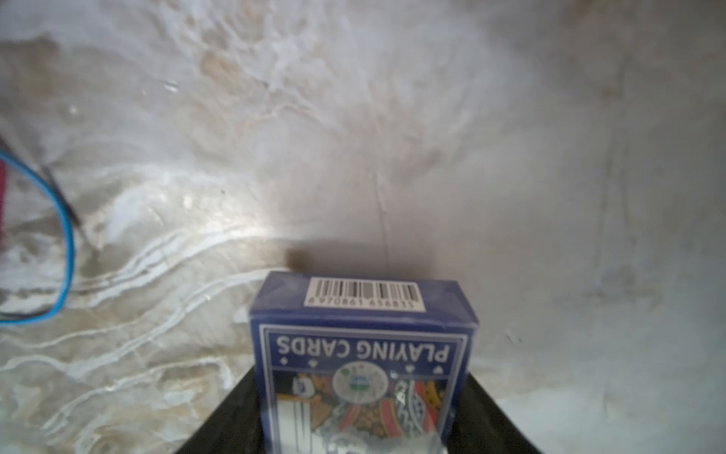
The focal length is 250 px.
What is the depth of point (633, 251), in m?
0.088
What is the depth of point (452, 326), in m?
0.063
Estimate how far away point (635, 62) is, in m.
0.068
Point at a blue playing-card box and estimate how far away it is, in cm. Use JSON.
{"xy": [364, 345], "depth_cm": 6.5}
